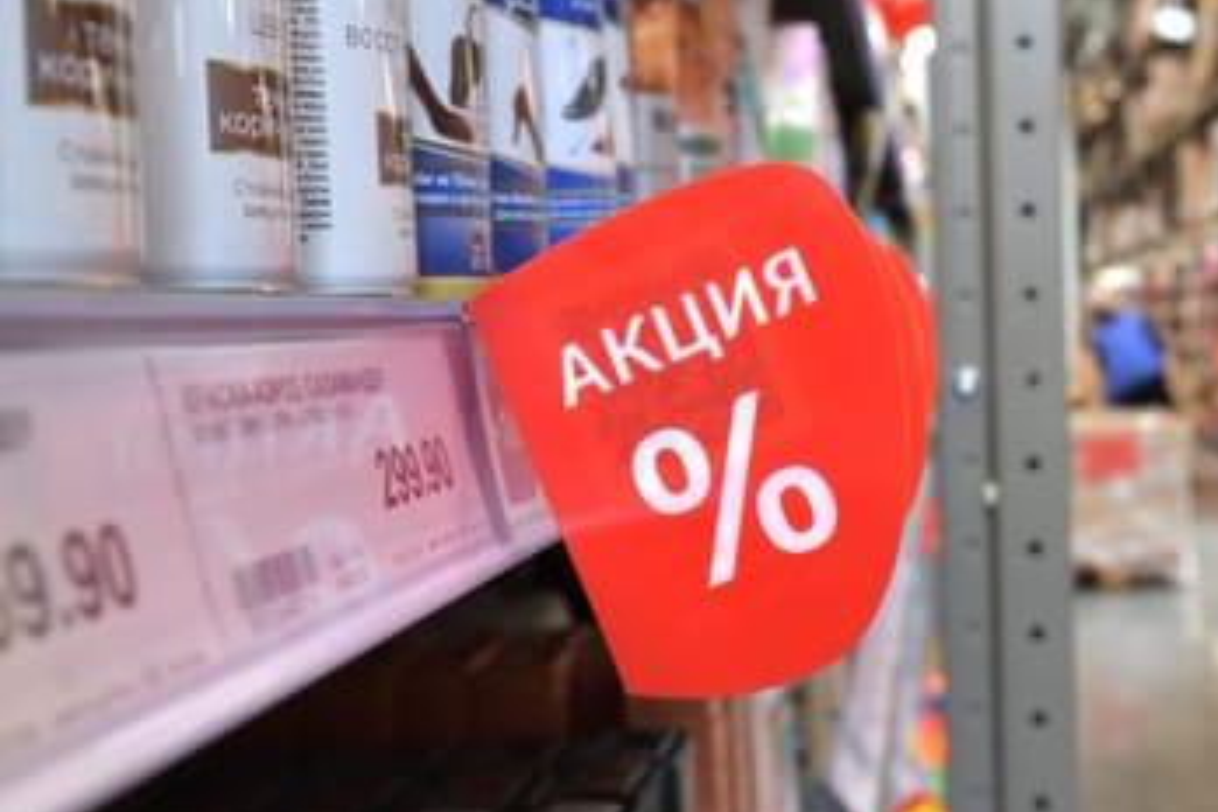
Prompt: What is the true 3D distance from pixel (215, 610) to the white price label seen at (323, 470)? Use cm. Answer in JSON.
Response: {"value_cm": 5.1}

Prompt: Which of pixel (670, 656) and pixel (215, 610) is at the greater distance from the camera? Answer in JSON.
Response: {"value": "pixel (670, 656)"}

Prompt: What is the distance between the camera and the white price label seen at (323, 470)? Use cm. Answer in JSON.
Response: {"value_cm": 59.1}

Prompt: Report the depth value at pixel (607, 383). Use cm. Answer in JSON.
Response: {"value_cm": 68.7}

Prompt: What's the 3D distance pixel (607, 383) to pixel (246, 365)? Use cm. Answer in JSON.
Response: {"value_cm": 13.5}

